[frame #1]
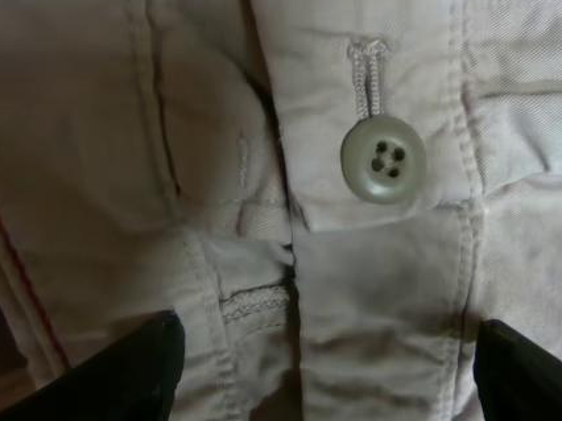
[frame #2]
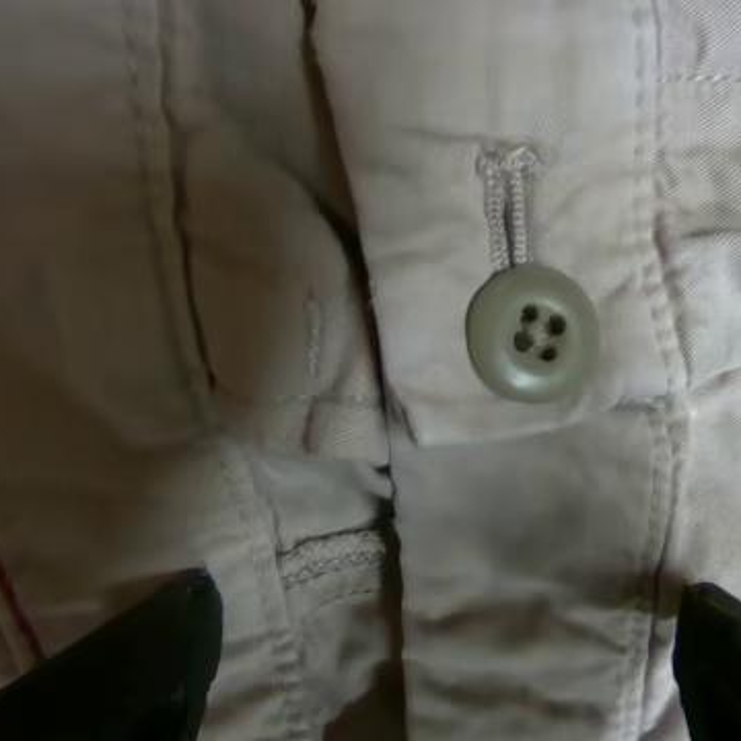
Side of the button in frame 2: right.
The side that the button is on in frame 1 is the right.
